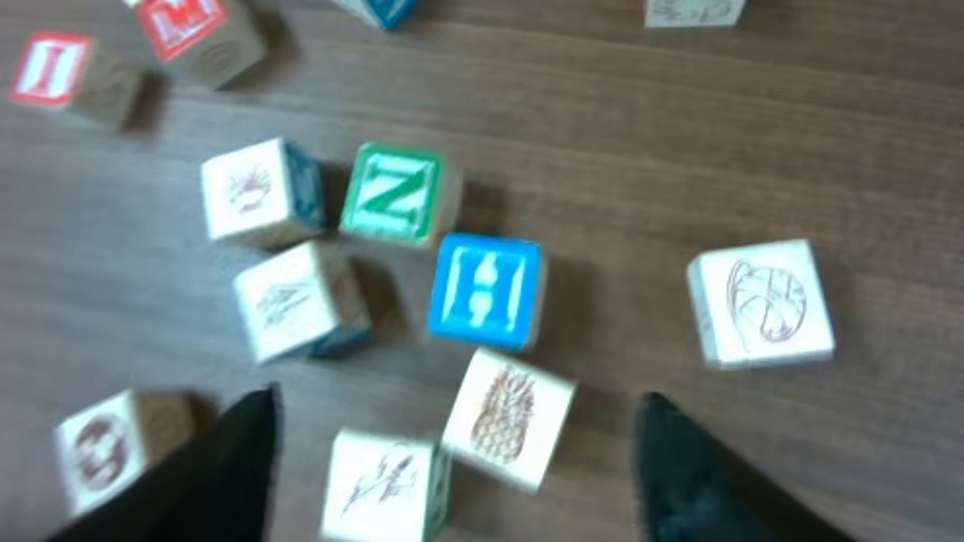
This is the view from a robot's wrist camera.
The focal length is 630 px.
1. Would the green-marked cube seen at (405,195) be close enough for the gripper if its fingertips can move just 20 cm? Write 1 for yes and 0 for no.
1
2. Is the straight-line distance from the robot's fingertips to the blue-H cube seen at (490,269) more than 13 cm? Write 1 for yes and 0 for no.
0
